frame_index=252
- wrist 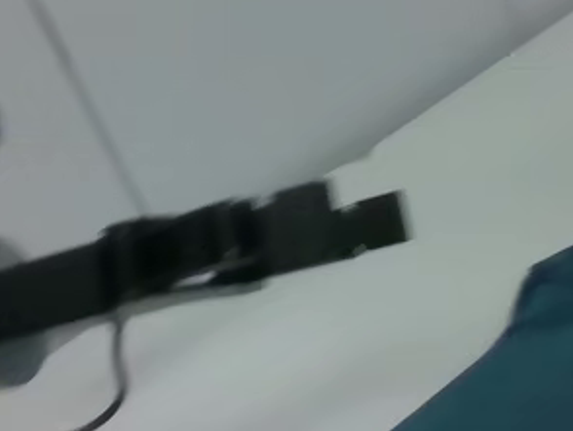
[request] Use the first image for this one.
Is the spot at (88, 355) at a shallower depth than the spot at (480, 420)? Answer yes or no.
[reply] No.
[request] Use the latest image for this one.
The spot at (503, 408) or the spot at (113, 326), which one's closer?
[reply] The spot at (503, 408).
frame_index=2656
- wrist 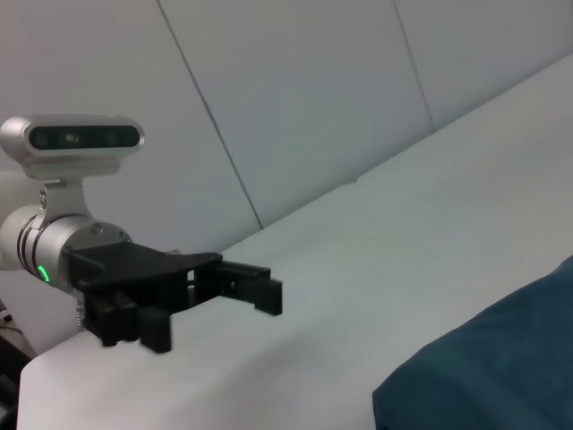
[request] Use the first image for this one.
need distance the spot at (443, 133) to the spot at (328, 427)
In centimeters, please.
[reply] 39 centimetres.
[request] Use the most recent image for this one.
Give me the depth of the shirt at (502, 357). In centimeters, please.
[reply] 41 centimetres.
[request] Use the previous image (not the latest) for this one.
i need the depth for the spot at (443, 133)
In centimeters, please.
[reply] 94 centimetres.
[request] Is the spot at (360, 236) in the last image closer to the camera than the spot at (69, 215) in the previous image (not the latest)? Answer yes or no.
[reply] Yes.
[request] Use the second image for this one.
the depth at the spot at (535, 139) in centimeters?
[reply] 79 centimetres.
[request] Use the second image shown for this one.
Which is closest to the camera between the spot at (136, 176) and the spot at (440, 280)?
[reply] The spot at (440, 280).
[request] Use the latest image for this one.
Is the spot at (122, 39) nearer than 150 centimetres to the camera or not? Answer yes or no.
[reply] Yes.
